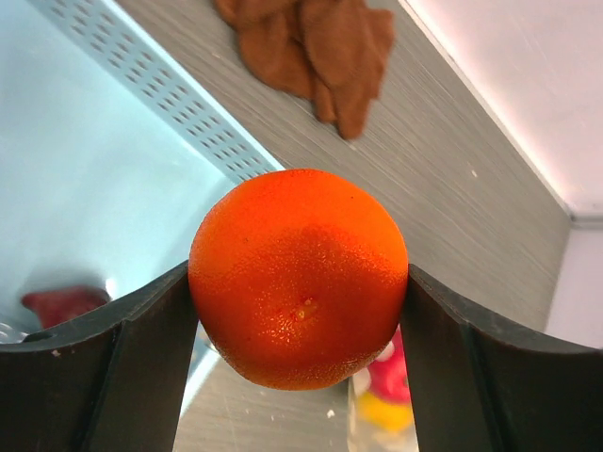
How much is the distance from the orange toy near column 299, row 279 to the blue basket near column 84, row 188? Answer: Roughly 253 mm.
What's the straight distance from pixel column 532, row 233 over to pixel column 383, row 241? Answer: Roughly 731 mm.
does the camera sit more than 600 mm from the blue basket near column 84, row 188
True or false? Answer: False.
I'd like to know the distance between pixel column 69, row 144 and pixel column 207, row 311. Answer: Roughly 243 mm.
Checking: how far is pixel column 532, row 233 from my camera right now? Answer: Roughly 711 mm.
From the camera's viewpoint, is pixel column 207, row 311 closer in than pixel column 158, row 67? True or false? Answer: True.
